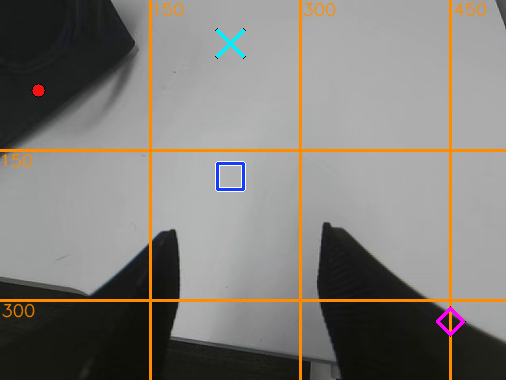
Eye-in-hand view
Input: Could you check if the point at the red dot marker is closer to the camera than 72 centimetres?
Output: yes
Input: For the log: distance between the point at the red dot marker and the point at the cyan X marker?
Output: 23.8 centimetres or so.
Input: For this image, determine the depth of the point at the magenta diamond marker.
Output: Roughly 7.3 centimetres.
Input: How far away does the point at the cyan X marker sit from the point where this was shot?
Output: Depth: 51.2 centimetres.
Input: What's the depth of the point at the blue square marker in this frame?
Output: Estimated at 39.0 centimetres.
